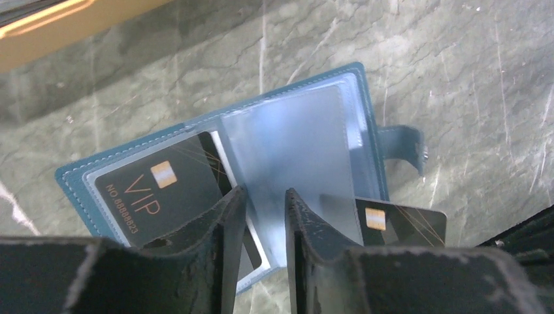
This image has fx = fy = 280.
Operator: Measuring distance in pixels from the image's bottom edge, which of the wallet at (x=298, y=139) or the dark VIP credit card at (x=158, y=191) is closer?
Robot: The dark VIP credit card
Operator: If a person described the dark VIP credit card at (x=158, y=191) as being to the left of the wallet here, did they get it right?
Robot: Yes
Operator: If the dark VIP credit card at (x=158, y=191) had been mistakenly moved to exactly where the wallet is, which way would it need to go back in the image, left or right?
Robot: Left
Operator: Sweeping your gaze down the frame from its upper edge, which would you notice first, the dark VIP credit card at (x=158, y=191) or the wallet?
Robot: The wallet
